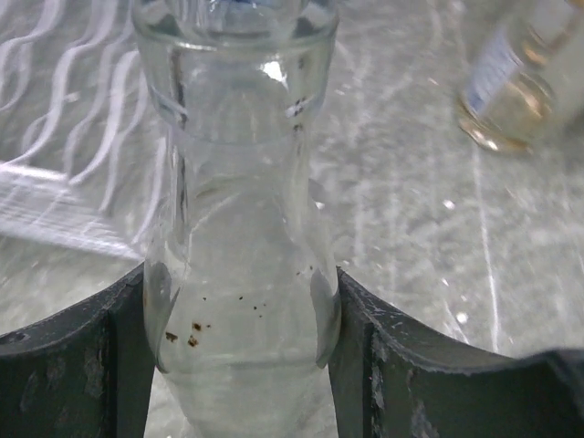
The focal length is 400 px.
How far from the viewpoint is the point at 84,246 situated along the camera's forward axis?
0.310m

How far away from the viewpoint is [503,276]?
32.4cm

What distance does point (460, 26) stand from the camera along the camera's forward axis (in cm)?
42.3

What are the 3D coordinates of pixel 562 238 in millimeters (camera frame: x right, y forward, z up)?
(223, 339, -16)

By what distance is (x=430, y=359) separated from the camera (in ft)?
0.208

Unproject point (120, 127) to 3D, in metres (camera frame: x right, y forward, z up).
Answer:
(-0.160, 0.356, 0.085)

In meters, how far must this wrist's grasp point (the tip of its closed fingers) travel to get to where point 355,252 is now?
0.189

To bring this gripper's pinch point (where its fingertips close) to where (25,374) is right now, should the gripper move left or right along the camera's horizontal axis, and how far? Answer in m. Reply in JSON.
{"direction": "left", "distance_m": 0.019}

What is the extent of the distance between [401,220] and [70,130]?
1.012 ft

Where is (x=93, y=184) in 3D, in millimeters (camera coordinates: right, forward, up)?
(-175, 333, 30)

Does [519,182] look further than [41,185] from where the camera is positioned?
Yes

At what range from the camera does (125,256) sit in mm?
312

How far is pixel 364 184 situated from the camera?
34.8 cm

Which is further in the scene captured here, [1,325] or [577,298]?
[577,298]

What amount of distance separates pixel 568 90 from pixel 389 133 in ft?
0.449

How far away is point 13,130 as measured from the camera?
34.7cm

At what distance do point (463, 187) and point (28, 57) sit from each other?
1.434ft

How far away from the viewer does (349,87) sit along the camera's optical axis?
38.7 centimetres

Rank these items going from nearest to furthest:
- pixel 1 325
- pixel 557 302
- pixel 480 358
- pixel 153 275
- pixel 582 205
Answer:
pixel 480 358
pixel 153 275
pixel 1 325
pixel 557 302
pixel 582 205

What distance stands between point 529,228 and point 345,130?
6.92 inches

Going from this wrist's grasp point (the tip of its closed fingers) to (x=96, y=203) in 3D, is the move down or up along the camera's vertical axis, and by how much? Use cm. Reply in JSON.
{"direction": "up", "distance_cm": 3.2}

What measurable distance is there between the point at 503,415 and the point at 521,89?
0.328 m

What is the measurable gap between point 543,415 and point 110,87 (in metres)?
0.415

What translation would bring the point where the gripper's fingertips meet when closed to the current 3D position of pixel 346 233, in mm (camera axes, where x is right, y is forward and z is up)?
(61, 182, 7)

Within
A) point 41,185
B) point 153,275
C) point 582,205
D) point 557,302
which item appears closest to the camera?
point 153,275

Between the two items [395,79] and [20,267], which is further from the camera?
[395,79]

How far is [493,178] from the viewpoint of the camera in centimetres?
35.8
